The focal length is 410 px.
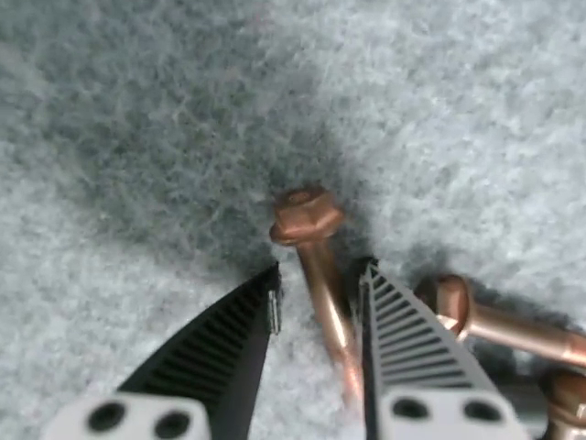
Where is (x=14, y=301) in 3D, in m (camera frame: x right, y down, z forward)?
(-0.076, 0.022, 0.113)

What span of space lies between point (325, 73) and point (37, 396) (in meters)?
0.122

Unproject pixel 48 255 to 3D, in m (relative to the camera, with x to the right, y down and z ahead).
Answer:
(-0.065, 0.009, 0.110)

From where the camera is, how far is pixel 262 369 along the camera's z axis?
0.111 meters

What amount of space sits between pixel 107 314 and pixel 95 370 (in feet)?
0.060

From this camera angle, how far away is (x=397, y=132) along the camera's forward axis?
10.7 centimetres

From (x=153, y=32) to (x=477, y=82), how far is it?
80 mm

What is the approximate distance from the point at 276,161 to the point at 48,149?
0.186 feet

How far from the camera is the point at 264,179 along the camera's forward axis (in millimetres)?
107

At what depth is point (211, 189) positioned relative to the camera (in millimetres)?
107

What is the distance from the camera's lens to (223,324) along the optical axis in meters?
0.103

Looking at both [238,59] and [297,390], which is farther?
[297,390]

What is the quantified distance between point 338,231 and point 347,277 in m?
0.014

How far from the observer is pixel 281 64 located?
0.330ft

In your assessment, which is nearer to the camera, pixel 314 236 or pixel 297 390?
pixel 314 236

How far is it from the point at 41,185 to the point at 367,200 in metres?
0.084

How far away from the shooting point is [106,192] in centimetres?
10.7

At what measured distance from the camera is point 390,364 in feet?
0.287

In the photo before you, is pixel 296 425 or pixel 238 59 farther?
pixel 296 425

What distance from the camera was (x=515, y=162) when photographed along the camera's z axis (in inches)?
4.36

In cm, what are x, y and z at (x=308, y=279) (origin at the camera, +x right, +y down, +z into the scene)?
(0.4, 1.6, 11.1)
